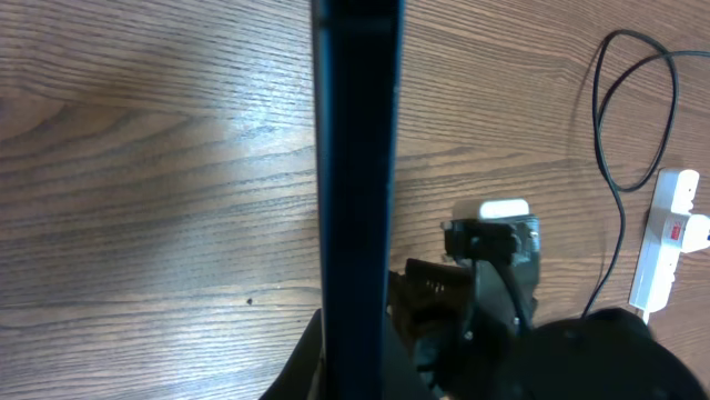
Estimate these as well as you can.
Question: distance camera the phone near (355, 167)
(A) 2.4 cm
(B) 3.4 cm
(C) 1.6 cm
(D) 4.9 cm
Answer: D

Question: What's the spatial distance between the phone near (355, 167) and the surface at (428, 23)?
(A) 295.8 cm
(B) 62.7 cm
(C) 28.9 cm
(D) 136.2 cm
Answer: C

Question: Estimate the camera's range to the surface at (302, 175).
(A) 27.4 cm
(B) 8.3 cm
(C) 15.0 cm
(D) 49.8 cm
Answer: A

Question: Could you figure out which of the surface at (92, 192) and the surface at (428, 23) is farther away?
(A) the surface at (428, 23)
(B) the surface at (92, 192)
Answer: A

Question: how far apart the surface at (302, 175) and the surface at (159, 366)
(A) 172.8 cm
(B) 17.1 cm
(C) 79.9 cm
(D) 37.0 cm
Answer: B

Question: Relative to the camera, is the surface at (103, 149) nearer than the surface at (159, 366)?
(A) No
(B) Yes
Answer: B

